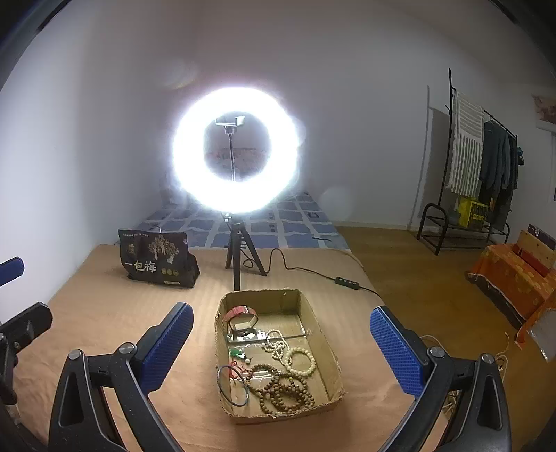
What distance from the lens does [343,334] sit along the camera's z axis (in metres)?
0.41

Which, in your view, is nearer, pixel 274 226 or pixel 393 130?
pixel 274 226

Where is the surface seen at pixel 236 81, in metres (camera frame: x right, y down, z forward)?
(-0.338, -1.241, 1.296)

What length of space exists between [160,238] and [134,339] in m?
0.26

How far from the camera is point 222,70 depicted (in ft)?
4.04

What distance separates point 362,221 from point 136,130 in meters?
1.93

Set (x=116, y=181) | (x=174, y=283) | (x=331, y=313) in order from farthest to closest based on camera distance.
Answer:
(x=116, y=181) > (x=174, y=283) > (x=331, y=313)

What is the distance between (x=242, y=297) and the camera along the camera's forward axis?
0.43 meters

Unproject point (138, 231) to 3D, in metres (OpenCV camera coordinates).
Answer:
(-0.377, -0.028, 0.483)

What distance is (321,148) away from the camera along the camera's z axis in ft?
5.31

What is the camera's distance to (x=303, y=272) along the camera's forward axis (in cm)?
62.5

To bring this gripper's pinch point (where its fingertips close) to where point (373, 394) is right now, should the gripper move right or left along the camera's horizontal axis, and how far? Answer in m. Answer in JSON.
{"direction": "right", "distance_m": 0.161}

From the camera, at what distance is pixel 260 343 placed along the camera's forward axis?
37.7 centimetres

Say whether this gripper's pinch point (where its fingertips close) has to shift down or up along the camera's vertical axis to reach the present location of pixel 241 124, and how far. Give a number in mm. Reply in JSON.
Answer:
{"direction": "up", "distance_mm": 276}

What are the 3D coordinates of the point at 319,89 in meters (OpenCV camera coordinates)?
(0.324, -1.220, 1.377)

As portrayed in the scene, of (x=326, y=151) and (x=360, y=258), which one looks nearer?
(x=360, y=258)

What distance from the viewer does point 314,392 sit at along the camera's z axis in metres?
0.28

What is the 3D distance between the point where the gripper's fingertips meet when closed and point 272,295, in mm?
324

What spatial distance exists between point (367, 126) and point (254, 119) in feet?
5.19

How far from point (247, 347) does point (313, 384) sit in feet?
0.47

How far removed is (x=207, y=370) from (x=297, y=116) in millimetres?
1708

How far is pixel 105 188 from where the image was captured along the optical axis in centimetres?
64.9

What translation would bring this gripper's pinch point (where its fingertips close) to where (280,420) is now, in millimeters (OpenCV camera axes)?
(0, 233, 109)

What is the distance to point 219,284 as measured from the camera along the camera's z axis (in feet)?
1.81

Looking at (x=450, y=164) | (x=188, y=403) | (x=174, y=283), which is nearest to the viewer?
(x=188, y=403)

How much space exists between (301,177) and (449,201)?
1693 mm
